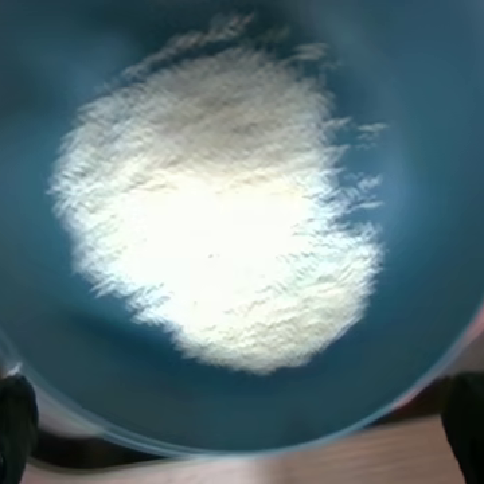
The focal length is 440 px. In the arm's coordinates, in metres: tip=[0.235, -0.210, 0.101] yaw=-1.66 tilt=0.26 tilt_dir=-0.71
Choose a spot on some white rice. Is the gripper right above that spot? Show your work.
White rice: pixel (203, 203)
Going straight down, the gripper lands at: (198, 264)
Offset right in the image ≈ 0.003 m
Offset up in the image ≈ 0.027 m
Image right, in the arm's axes = (cos(yaw), sin(yaw)) = (cos(-1.66), sin(-1.66)) = (-0.089, -0.996)
Image up, in the arm's axes = (-sin(yaw), cos(yaw)) = (0.996, -0.089)
Move = offset right × image right + offset up × image up = 0.003 × (-0.089, -0.996) + 0.027 × (0.996, -0.089) = (0.027, -0.005) m
Goal = tip + move = (0.235, -0.210) + (0.027, -0.005) = (0.262, -0.215) m
Distance to move = √(0.027² + (-0.005)²) = 0.027 m
Lined up (within 0.02 m)? 0.027 ≥ 0.02, so no
